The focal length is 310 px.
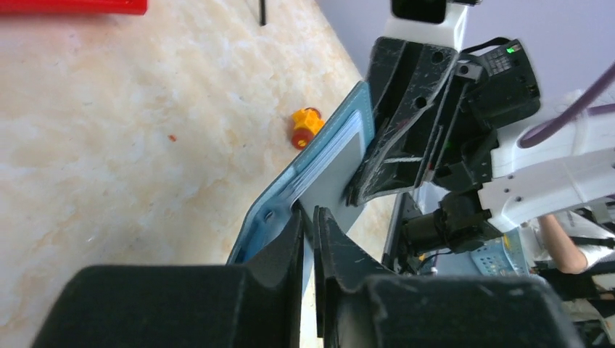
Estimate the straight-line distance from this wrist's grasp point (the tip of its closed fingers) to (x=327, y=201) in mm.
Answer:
20

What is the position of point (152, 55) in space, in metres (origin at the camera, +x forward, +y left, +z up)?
(0.283, 0.146, 0.108)

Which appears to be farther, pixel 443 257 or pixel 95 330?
pixel 443 257

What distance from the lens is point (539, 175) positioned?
402 millimetres

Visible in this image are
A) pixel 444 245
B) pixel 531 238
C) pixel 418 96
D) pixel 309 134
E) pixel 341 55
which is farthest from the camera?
pixel 531 238

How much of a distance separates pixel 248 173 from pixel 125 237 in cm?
13.4

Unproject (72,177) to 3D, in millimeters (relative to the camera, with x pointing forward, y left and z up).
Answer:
(202, 157, -3)

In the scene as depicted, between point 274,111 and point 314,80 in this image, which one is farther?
point 314,80

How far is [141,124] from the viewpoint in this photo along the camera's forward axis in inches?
9.90

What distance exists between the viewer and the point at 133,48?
27.0 cm

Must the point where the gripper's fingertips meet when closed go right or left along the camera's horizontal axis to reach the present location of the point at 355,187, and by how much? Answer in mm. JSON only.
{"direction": "right", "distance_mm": 25}

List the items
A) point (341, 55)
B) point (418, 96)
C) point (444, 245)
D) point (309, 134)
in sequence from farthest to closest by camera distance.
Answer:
point (341, 55)
point (444, 245)
point (309, 134)
point (418, 96)

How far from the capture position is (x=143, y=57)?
10.82 inches

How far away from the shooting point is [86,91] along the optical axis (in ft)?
0.747

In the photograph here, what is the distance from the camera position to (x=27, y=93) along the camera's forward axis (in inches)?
7.85

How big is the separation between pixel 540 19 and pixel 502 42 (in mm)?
406

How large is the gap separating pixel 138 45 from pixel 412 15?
0.232 metres

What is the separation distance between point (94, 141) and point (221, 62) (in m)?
0.173

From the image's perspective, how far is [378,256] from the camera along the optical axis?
0.089 meters

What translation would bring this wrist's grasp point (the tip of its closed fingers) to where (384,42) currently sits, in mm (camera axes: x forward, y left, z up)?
(70, -51, 112)

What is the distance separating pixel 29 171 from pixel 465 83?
290mm

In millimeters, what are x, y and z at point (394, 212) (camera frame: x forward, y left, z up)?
(558, -146, -69)

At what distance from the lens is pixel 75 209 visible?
0.197 meters

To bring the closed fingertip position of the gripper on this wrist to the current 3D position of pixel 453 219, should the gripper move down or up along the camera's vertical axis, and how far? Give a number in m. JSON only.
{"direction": "down", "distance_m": 0.049}

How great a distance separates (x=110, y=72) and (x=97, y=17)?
0.050 meters

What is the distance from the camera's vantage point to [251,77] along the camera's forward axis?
1.255ft

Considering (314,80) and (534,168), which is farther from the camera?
(314,80)
